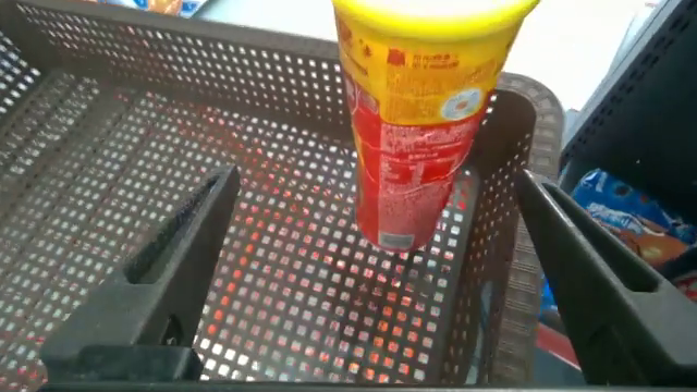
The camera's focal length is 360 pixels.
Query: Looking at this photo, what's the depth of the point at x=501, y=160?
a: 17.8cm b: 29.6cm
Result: b: 29.6cm
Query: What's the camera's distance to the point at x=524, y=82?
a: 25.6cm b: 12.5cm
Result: a: 25.6cm
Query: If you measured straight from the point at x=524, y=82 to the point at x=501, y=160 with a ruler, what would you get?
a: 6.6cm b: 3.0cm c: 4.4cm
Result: a: 6.6cm
